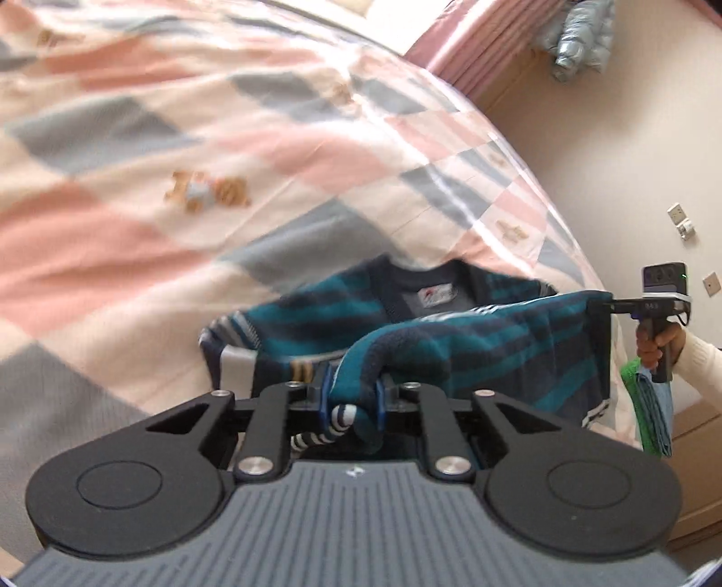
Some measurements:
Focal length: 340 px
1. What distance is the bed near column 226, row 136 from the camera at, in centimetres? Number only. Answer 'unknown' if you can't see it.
29.6
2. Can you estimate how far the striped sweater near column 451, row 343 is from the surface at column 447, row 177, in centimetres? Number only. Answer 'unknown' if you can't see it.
44.3
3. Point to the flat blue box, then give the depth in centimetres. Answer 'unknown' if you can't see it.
unknown
